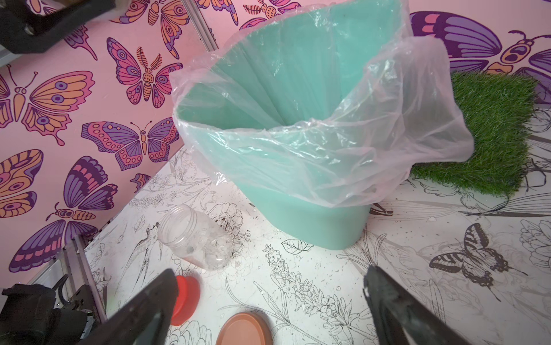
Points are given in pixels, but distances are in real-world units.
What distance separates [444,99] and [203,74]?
0.796ft

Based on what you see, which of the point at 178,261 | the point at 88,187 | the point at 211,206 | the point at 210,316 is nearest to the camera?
the point at 210,316

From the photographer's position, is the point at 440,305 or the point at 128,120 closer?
the point at 440,305

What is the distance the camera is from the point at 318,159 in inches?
4.72

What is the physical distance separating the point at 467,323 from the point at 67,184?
0.881 m

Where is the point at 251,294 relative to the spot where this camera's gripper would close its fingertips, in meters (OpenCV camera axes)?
(-0.032, 0.145, 0.230)

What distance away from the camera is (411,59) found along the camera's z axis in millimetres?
120

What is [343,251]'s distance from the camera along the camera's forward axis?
313mm

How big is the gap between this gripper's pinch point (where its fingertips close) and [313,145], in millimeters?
73

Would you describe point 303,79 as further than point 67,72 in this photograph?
No

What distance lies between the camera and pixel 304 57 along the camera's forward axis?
11.50 inches

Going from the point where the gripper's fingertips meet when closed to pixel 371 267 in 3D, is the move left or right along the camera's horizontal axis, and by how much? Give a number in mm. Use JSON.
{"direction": "right", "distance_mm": 48}

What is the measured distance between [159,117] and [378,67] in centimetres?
73.9

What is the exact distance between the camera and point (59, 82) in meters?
0.492

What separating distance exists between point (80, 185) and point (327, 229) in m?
0.714

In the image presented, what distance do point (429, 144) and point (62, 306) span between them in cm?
73.6

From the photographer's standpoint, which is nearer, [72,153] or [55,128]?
[55,128]

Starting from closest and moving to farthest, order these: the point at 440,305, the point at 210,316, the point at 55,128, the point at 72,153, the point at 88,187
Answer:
the point at 440,305 < the point at 210,316 < the point at 55,128 < the point at 72,153 < the point at 88,187

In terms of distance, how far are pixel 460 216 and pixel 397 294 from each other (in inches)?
12.40

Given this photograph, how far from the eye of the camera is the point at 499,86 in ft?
1.100

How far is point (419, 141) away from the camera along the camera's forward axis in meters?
0.128

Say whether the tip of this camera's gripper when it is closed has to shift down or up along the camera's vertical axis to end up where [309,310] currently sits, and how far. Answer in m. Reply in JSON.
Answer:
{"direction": "down", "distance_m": 0.142}

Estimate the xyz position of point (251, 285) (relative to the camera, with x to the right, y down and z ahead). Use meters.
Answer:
(-0.033, 0.187, 0.334)

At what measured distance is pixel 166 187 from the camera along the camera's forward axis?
585 mm

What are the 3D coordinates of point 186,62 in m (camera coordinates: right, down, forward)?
(-0.310, -0.364, 0.711)

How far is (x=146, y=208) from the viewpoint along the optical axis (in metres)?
0.558

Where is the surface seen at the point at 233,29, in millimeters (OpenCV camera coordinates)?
(-124, -437, 652)
